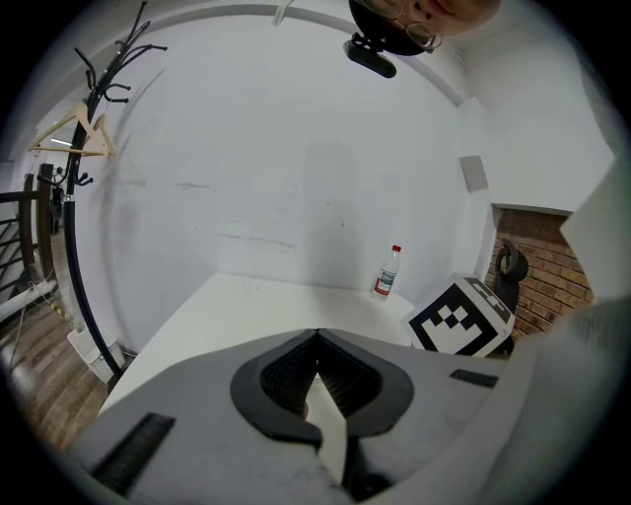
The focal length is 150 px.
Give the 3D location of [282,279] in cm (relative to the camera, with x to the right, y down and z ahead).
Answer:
(-13.1, 11.0, 55.5)

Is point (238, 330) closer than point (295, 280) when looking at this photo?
Yes

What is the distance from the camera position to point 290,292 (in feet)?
1.62

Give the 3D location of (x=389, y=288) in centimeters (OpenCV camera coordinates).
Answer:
(28.8, 14.8, 54.2)

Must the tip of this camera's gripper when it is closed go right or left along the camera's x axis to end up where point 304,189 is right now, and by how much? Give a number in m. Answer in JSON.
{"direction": "left", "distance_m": 0.053}

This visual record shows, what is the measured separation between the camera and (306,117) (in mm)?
450

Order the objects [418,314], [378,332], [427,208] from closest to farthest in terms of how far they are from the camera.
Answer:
[418,314] < [378,332] < [427,208]

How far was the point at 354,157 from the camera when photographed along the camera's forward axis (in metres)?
0.52

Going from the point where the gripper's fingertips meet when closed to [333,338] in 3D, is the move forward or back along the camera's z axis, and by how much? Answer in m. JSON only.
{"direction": "back", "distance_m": 0.020}

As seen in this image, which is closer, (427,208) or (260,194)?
(260,194)

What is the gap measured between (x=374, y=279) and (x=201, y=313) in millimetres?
646

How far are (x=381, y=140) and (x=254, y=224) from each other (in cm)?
62.8

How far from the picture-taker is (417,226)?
0.65 meters

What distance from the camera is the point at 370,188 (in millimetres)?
561

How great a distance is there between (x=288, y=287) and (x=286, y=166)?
0.43 metres

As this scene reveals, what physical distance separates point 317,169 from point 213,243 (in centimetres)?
46.6

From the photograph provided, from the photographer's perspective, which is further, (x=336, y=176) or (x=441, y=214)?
(x=441, y=214)

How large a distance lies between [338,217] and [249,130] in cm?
46.4

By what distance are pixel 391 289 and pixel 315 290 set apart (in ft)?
1.34

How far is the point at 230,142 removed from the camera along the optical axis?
41.5 centimetres

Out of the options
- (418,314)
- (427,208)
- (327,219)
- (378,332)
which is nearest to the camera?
(418,314)

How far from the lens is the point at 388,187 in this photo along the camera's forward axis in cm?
57.8

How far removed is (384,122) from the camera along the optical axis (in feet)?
1.68

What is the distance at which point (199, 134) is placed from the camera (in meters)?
0.38

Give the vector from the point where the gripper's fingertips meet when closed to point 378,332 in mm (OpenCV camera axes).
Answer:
(164, 176, 259)

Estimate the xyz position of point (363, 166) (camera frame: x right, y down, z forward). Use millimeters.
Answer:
(187, -341, 536)

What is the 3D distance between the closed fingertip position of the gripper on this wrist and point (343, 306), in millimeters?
404
